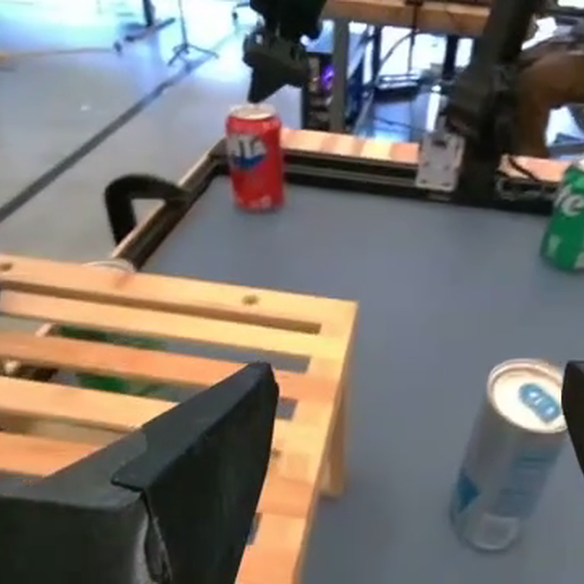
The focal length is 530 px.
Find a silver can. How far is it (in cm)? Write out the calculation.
Location: (505, 455)
Edges: (469, 442), (554, 468)
Size in pixels = √((554 − 469)² + (468 − 442)²) = 89 px
Physical size ≈ 4.9 cm
Distance = focal length × physical size ÷ size in pixels = 530 × 4.9 ÷ 89 = 29.2 cm
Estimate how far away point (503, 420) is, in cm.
28.0
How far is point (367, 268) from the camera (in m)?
0.612
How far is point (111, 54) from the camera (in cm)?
401.1
